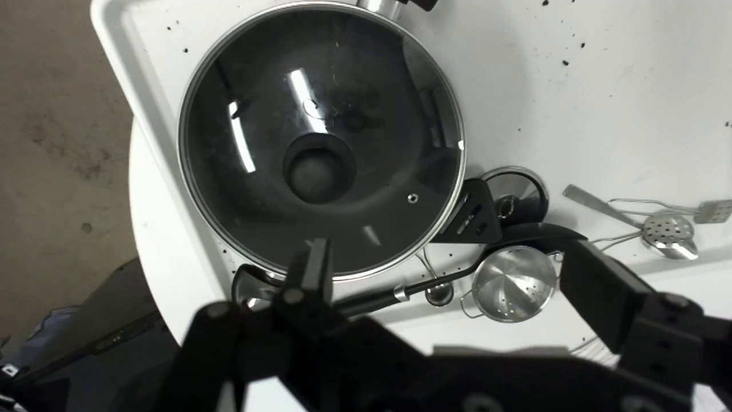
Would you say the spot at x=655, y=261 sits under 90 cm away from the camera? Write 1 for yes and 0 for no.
1
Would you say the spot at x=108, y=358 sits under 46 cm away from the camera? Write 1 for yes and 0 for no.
0
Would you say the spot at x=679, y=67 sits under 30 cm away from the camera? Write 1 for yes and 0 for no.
0
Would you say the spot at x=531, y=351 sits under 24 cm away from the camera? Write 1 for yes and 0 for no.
0
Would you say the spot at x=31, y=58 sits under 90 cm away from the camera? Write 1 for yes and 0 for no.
0
